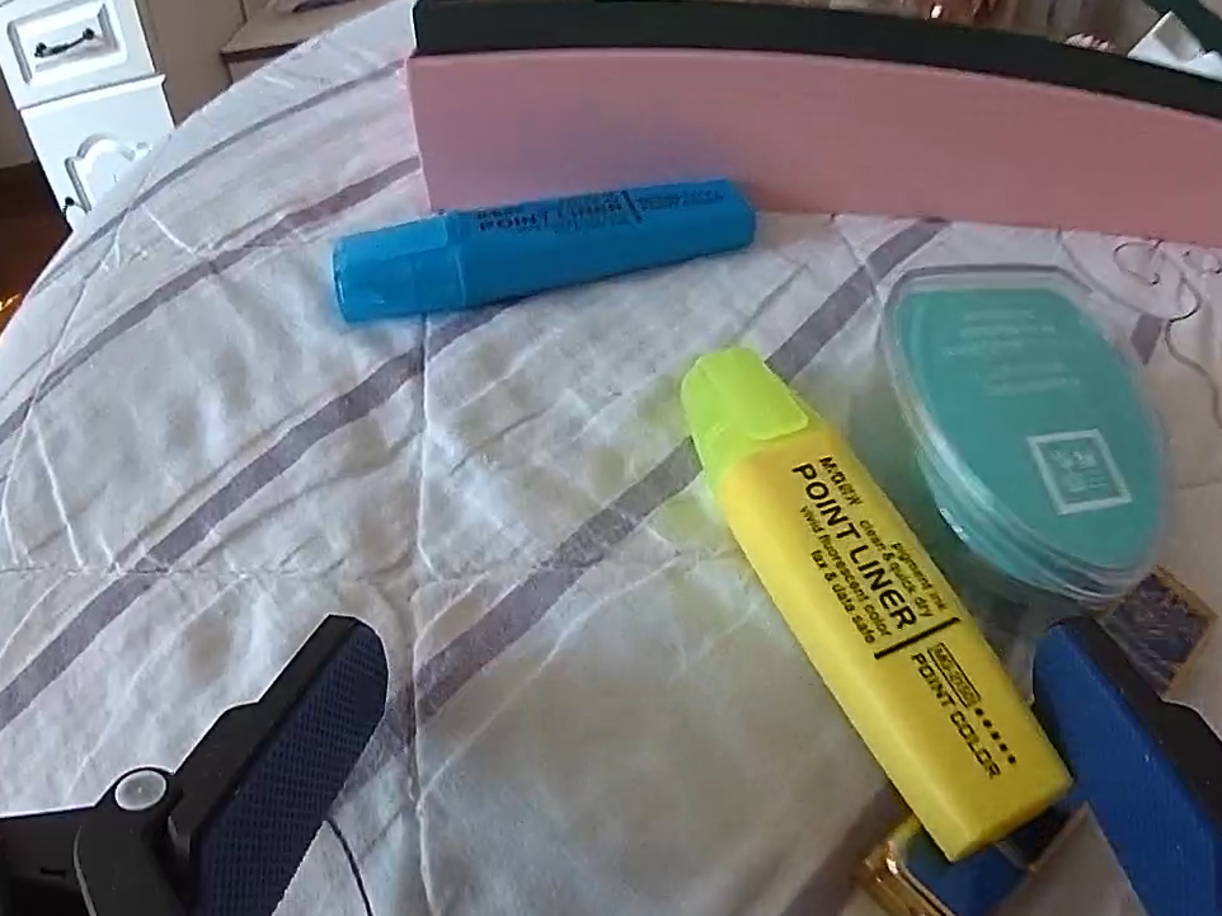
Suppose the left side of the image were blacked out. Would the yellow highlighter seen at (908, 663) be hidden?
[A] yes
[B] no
B
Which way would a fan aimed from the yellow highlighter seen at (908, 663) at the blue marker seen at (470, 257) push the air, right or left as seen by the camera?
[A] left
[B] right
A
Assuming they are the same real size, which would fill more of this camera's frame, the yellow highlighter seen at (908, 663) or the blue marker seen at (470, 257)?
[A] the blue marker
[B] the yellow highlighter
B
